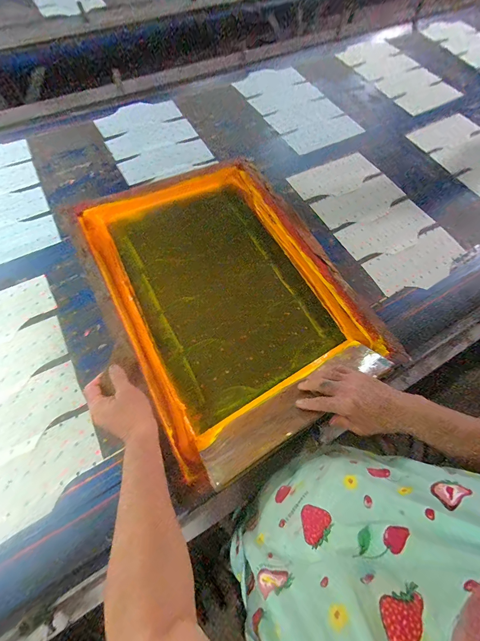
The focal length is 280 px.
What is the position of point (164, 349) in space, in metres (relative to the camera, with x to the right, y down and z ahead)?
(-0.161, 0.062, 0.591)

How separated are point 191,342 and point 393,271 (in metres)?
0.538

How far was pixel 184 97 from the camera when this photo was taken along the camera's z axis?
3.736 ft

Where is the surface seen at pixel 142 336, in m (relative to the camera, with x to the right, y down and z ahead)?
(-0.212, 0.034, 0.597)

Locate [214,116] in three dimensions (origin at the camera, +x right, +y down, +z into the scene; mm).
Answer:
(-99, -779, 1056)

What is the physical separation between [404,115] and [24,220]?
4.458 feet

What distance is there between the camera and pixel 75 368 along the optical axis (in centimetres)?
57.5

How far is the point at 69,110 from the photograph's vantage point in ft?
3.359

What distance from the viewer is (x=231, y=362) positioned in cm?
58.9

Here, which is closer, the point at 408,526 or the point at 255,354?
the point at 408,526

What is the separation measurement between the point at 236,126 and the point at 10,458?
44.98 inches

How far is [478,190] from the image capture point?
3.731 ft

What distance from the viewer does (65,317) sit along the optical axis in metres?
0.617

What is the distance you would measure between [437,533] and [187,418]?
1.317 feet

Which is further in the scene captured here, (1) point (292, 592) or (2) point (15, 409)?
(2) point (15, 409)

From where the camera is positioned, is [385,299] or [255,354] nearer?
[255,354]

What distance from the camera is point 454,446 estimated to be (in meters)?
0.395

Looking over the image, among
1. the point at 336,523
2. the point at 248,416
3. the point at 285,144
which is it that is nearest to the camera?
the point at 336,523

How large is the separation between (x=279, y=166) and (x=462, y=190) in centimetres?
57.3

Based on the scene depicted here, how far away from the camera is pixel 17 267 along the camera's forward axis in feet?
2.239

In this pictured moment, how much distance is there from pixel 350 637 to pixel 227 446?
0.992 ft

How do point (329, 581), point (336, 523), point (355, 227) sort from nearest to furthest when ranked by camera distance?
point (329, 581), point (336, 523), point (355, 227)

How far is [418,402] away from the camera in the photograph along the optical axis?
1.410 ft
